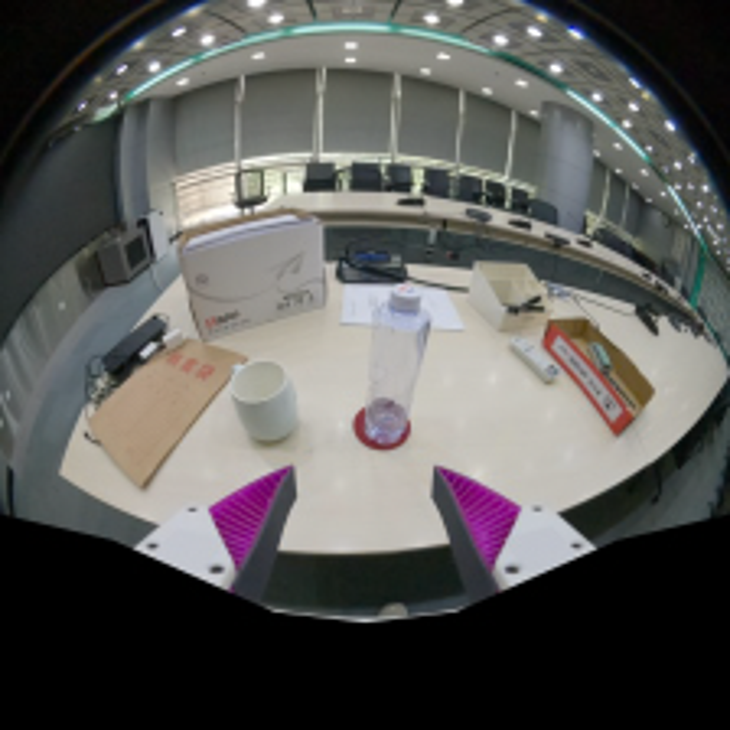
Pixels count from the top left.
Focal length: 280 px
How far from the camera would you say the table at (327, 457) is?
(A) 39.7 cm (B) 60.1 cm
Answer: A
In terms of distance from the camera, does the spot at pixel (304, 177) exceed the spot at pixel (500, 317)?
(A) No (B) Yes
Answer: B
The spot at pixel (311, 294) closer than the spot at pixel (314, 444)?
(A) No (B) Yes
Answer: A
Say the depth of the spot at pixel (549, 412).
(A) 47.7 cm (B) 33.1 cm
Answer: A
Which one is closer to the lens, the spot at pixel (376, 395) or the spot at pixel (454, 454), in this image?
(A) the spot at pixel (454, 454) (B) the spot at pixel (376, 395)
Answer: B
Could you tell me how far apart the spot at pixel (500, 317) and the spot at pixel (376, 395) really are?
(A) 46.3 cm (B) 11.1 cm (C) 22.7 cm (D) 94.8 cm
Answer: A
The spot at pixel (311, 294) and the table at (327, 457): distance?
(A) 40.3 cm (B) 21.8 cm
Answer: A
